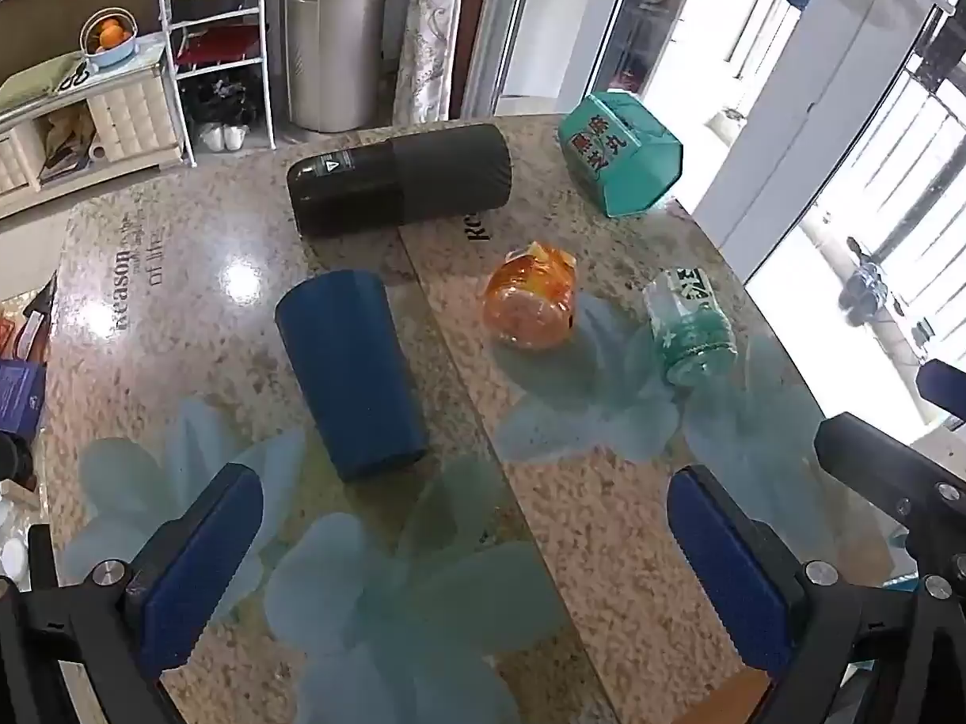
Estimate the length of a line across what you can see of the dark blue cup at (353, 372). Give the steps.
True size ≈ 6.4 cm
Endpoints: (302, 388), (404, 357)
Apparent size = sqrt((404 - 302)^2 + (388 - 357)^2) = 107 px
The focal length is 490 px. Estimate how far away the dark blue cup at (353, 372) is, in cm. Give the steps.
Depth = focal length * true size / apparent size = 490 * 6.4 / 107 = 29.3 cm
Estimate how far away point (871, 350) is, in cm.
157.9
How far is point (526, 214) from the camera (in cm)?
45.4
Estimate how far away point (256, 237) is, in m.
0.387
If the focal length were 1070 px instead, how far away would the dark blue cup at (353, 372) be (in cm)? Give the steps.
Depth = focal length * true size / apparent size = 1070 * 6.4 / 107 = 64.0 cm
